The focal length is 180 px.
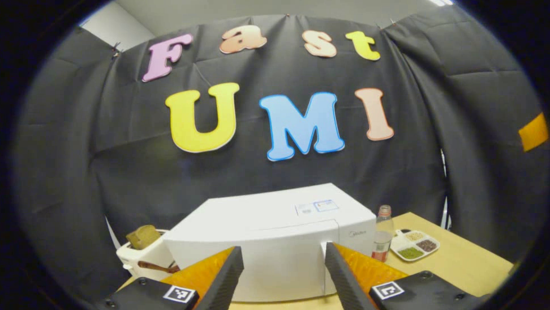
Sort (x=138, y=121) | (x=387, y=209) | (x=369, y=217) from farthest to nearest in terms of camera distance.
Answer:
1. (x=138, y=121)
2. (x=387, y=209)
3. (x=369, y=217)

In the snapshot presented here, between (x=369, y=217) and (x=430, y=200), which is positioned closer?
(x=369, y=217)

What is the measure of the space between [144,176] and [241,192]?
1.549ft

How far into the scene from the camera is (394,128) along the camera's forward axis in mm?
829

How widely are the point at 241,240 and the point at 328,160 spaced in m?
0.626

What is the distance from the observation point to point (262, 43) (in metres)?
0.818

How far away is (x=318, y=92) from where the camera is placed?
82.2cm

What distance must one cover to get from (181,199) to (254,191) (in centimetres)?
33.0

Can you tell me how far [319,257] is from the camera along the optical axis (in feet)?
0.921

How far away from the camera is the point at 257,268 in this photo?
0.929 feet

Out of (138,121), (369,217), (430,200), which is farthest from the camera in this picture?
(430,200)

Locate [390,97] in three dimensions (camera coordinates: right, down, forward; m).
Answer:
(0.653, -0.391, 0.837)

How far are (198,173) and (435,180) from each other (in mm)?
1328

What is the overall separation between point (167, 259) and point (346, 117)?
39.93 inches

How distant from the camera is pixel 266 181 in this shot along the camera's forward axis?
0.776m

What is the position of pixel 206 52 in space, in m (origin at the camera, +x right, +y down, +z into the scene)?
(-0.374, -0.633, 0.783)

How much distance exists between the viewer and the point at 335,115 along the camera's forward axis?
82.0 cm

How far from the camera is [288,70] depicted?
0.816m

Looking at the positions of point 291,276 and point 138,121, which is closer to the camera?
point 291,276

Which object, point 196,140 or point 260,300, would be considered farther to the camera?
point 196,140

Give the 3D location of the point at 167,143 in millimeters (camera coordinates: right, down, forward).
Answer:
(-480, -65, 703)

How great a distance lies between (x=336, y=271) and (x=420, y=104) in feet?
3.883

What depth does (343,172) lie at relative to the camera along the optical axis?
0.812 meters
